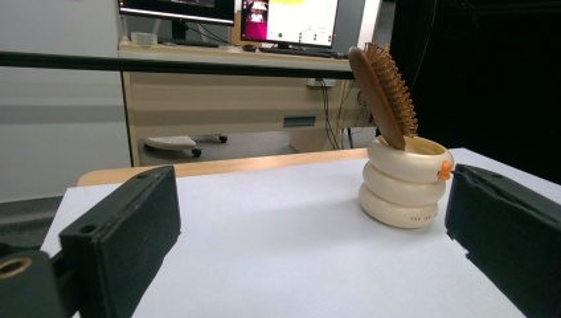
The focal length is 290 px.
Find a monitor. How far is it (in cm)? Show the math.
Pixel: (283, 23)
Endpoints: (241, 24), (334, 24)
Size in the image = 334 - 241 = 93 px
Physical size ≈ 60.8 cm
Distance from the camera = focal length * physical size / size in the image = 290 * 60.8 / 93 = 189.6 cm
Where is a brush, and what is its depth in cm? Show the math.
Pixel: (375, 69)
Endpoints: (366, 50), (404, 134)
Size in the image = sqrt((404 - 366)^2 + (134 - 50)^2) = 92 px
Physical size ≈ 10.3 cm
Distance from the camera = focal length * physical size / size in the image = 290 * 10.3 / 92 = 32.5 cm
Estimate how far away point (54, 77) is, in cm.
113.7
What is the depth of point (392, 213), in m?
0.354
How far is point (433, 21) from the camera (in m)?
1.352
